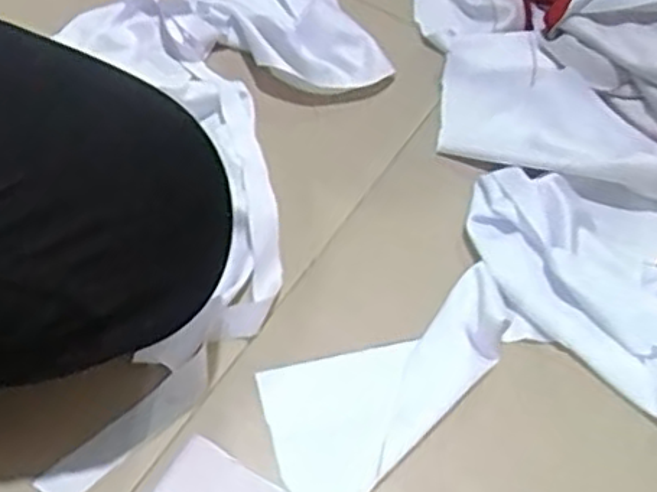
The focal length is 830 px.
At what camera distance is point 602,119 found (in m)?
0.588

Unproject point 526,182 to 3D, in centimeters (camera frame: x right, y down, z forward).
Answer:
(12.9, -4.2, 54.8)

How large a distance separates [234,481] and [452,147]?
27.7cm

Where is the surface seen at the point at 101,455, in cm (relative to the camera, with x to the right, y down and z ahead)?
(-11.8, 10.9, 42.8)

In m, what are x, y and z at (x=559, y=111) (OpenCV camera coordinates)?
(0.162, -0.094, 0.589)

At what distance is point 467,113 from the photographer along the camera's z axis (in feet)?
1.951

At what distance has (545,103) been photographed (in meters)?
0.593

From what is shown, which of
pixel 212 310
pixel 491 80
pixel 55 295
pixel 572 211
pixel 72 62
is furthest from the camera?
pixel 491 80

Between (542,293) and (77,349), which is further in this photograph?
(542,293)

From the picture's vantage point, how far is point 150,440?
17.16 inches

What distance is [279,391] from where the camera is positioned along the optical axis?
1.517ft

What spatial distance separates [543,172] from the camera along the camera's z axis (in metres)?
0.551

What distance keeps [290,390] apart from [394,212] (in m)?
0.159

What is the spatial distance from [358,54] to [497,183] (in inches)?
5.74

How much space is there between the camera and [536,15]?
630 mm

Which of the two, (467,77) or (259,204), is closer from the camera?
(259,204)

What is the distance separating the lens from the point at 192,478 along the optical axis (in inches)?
16.64

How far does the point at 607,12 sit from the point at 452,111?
13.6 cm

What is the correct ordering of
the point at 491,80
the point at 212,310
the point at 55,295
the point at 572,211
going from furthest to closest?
the point at 491,80, the point at 572,211, the point at 212,310, the point at 55,295

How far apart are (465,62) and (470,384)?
0.260m

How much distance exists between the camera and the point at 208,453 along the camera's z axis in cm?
43.0

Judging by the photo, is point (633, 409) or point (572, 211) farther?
point (572, 211)

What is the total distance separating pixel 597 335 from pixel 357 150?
0.667ft
